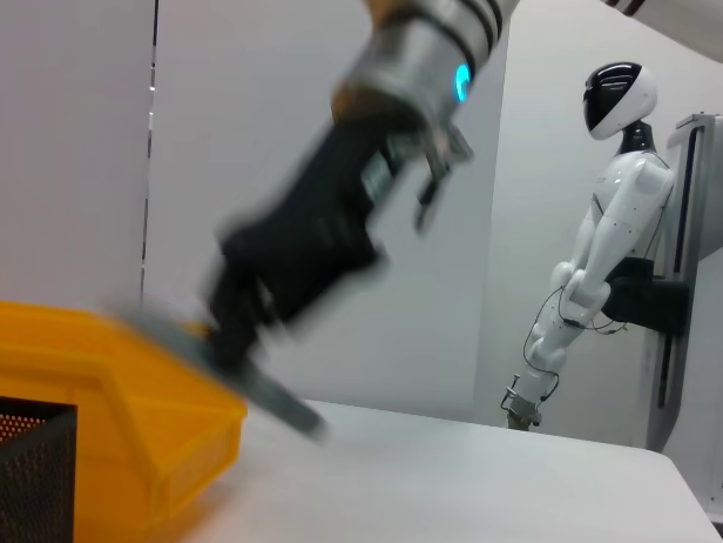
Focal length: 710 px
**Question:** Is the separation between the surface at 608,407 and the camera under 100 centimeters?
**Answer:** no

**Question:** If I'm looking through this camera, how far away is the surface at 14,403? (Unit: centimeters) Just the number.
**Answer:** 34.1

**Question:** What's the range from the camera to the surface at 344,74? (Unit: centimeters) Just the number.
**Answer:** 78.7

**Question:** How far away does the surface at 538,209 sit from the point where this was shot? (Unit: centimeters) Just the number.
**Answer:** 238.2

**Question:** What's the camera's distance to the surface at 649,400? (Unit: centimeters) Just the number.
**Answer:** 178.5

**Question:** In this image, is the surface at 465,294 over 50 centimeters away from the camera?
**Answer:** yes

